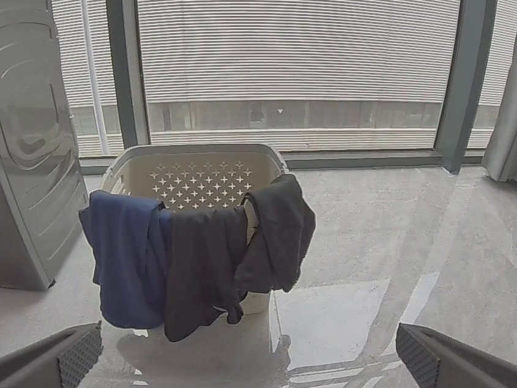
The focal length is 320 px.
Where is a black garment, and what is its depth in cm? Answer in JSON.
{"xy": [278, 247], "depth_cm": 55.0}
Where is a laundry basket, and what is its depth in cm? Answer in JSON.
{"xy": [185, 175], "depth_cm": 80.8}
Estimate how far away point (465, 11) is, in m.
1.156
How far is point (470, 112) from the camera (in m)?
1.253
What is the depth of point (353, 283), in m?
0.813
